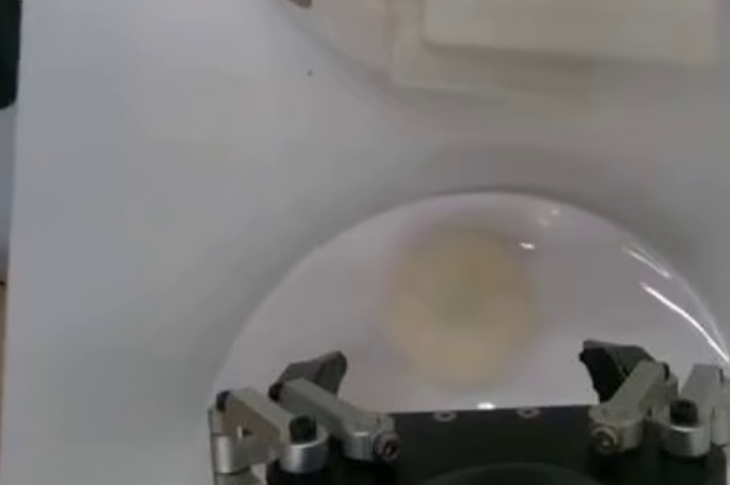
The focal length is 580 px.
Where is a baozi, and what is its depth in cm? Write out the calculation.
Location: (463, 301)
Endpoints: (461, 231), (461, 382)
Size in the image = 382 - 231 = 151 px
Real size ≈ 8.6 cm
Depth = focal length · real size / size in the image = 580 · 8.6 / 151 = 33.0 cm
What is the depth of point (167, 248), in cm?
31.2
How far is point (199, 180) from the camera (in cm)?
31.7
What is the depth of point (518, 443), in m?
0.149
